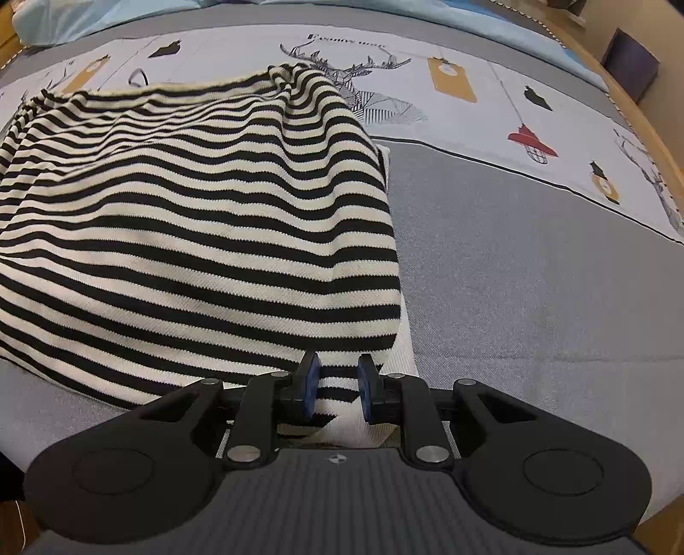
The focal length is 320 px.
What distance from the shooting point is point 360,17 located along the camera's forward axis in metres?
0.44

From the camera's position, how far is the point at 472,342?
204mm

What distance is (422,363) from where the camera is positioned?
195 mm

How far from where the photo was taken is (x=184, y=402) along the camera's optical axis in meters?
0.08

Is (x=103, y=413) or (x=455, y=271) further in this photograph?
(x=455, y=271)

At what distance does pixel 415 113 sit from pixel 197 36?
41.2 cm

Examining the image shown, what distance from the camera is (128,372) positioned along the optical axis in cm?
15.0

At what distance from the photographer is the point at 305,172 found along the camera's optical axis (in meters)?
0.21

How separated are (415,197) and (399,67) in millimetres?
247

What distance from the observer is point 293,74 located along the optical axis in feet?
0.79

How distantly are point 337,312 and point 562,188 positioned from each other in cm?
30.9

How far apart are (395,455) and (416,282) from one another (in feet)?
0.56

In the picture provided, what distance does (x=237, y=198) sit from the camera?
187 mm

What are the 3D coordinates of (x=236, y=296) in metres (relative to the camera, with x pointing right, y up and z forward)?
(-0.055, -0.005, 0.168)

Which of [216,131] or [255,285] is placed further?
[216,131]

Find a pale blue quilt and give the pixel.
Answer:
(491, 30)

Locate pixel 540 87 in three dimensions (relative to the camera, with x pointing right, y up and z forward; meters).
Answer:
(0.366, 0.363, 0.410)

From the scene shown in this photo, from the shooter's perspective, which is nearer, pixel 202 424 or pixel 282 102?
pixel 202 424
